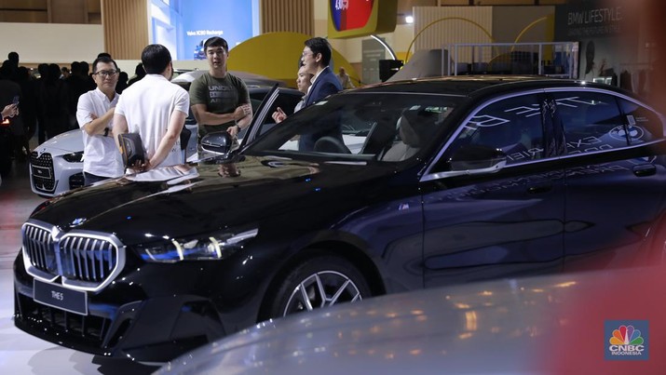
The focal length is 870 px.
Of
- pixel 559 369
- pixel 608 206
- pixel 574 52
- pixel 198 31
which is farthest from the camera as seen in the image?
pixel 198 31

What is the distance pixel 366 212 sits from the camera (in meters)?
3.62

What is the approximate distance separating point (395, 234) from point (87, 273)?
1268 mm

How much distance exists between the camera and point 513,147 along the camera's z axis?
419 cm

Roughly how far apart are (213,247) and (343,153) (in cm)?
117

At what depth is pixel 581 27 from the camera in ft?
39.5

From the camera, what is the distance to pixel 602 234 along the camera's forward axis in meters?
4.34

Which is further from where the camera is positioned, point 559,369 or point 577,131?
point 577,131

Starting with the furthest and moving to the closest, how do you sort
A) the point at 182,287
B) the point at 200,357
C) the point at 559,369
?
the point at 182,287, the point at 200,357, the point at 559,369

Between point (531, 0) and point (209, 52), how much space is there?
18.2 m

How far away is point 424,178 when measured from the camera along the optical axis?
3.82 m

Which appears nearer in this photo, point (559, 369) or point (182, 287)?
point (559, 369)

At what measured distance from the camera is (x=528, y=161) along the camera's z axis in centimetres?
418

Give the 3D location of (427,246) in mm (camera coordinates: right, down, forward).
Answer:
(408, 254, 3777)

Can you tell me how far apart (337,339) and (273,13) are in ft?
54.9

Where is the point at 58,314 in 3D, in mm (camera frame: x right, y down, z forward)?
(-1143, 527, 3625)

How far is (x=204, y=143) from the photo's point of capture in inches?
195

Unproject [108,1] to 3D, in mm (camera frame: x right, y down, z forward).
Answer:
(-4995, -4145, 19391)

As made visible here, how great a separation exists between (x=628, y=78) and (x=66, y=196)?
8.25 meters

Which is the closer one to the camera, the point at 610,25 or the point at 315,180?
the point at 315,180

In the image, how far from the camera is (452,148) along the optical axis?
3943 mm

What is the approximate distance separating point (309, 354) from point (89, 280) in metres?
1.77

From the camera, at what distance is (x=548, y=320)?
1912 millimetres
